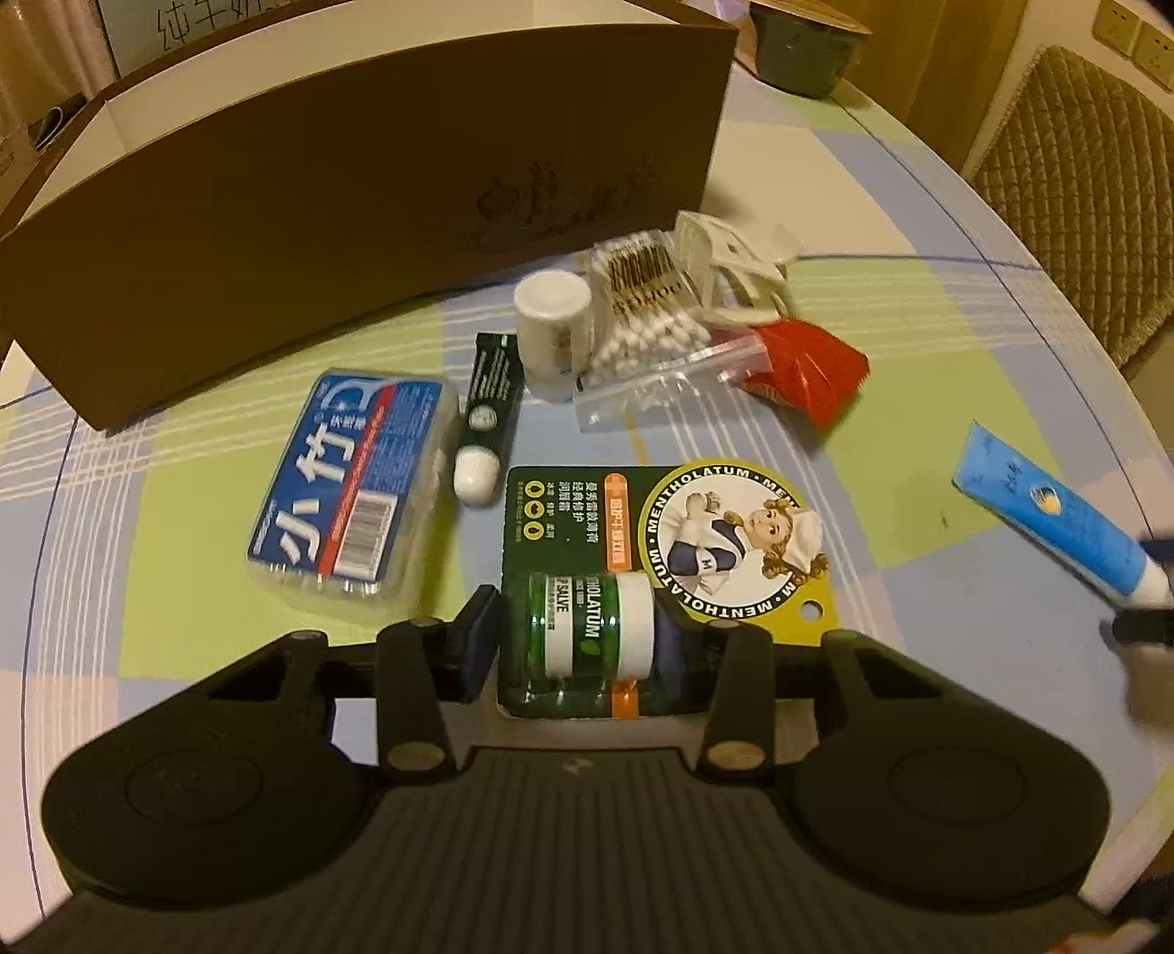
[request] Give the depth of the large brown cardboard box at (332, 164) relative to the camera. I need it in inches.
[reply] 6.4 inches.
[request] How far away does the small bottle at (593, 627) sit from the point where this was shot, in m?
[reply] 0.131 meters.
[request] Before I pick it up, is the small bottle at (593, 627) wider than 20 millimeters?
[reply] Yes.
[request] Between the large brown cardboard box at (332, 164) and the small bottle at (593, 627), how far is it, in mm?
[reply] 178 millimeters.
